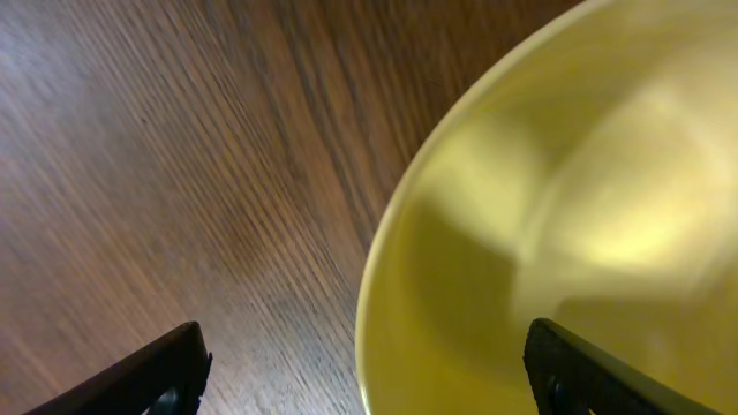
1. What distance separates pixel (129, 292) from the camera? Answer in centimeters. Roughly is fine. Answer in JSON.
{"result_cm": 11}
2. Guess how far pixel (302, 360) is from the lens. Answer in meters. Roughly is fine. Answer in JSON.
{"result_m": 0.12}
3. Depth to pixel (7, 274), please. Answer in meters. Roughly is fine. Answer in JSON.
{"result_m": 0.11}
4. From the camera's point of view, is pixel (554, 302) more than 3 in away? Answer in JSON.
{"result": true}
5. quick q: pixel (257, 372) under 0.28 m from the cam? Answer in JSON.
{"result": true}
